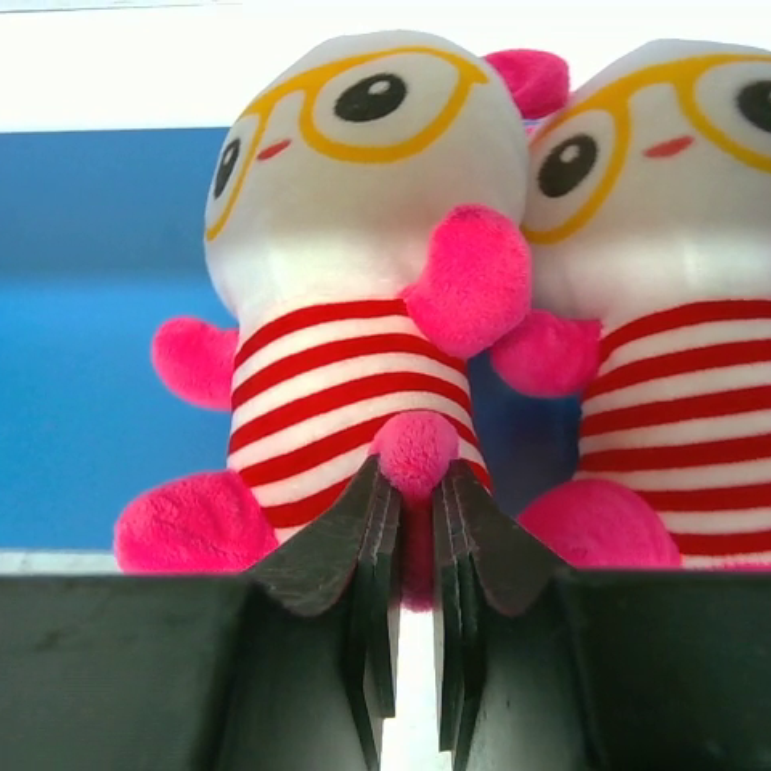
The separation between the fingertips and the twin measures 0.098 m.
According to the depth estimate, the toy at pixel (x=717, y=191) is 0.180 m from the camera.
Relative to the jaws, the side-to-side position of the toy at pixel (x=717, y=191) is 0.088 m right.
